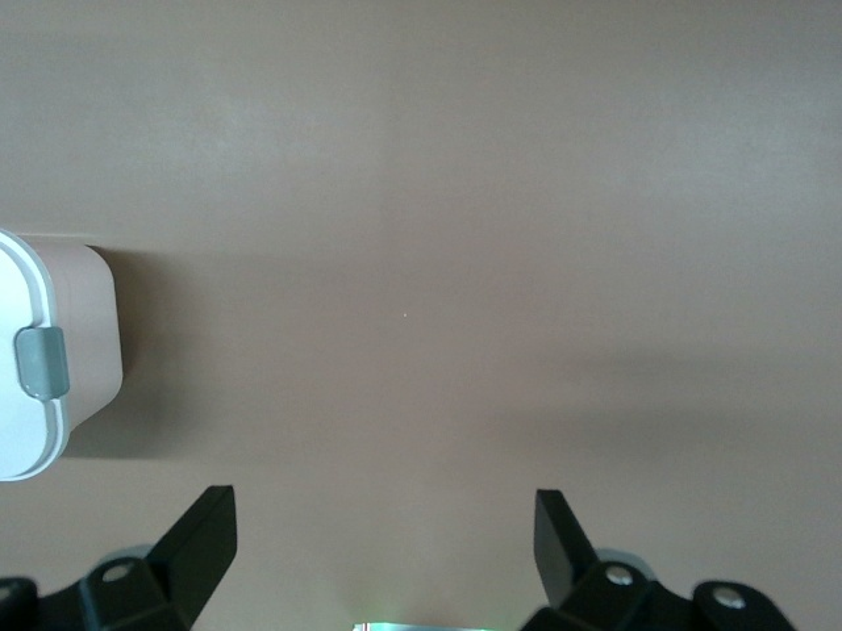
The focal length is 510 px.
**Question:** How far left/right must the TCP travel to sit in line with the lid?
Options: right by 32.1cm | left by 32.1cm
**Answer:** left by 32.1cm

**Question:** Report the distance the lid lies ahead of the fingertips along the gripper's heading.
Options: 44.4cm | 72.7cm | 118.8cm | 27.2cm
**Answer:** 27.2cm

